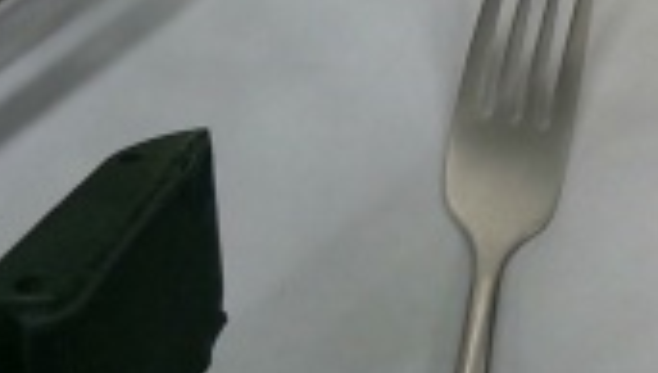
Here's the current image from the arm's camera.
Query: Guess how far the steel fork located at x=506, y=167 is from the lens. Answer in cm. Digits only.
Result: 16.3
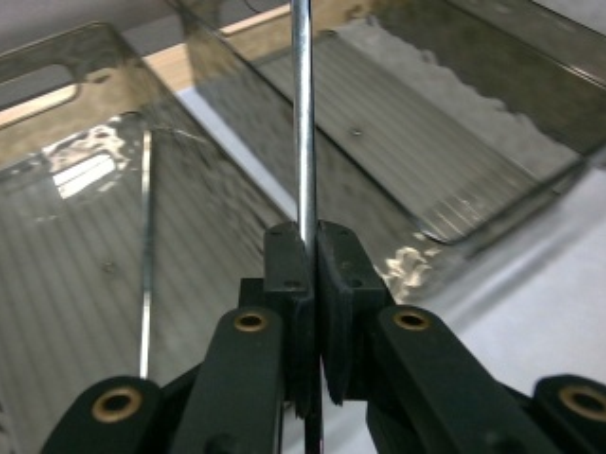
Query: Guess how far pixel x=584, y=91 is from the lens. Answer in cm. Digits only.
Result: 24.2
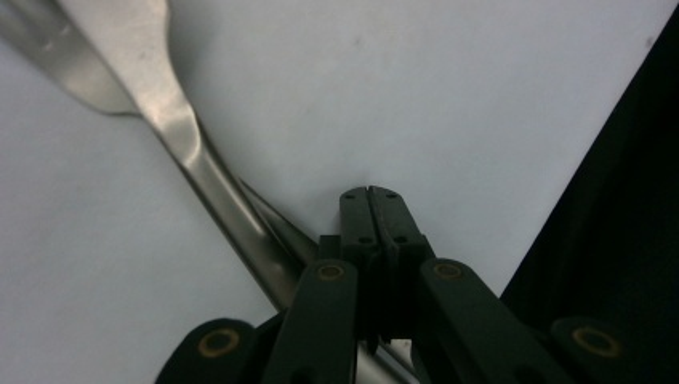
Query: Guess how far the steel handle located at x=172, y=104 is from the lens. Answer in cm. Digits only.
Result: 8.8
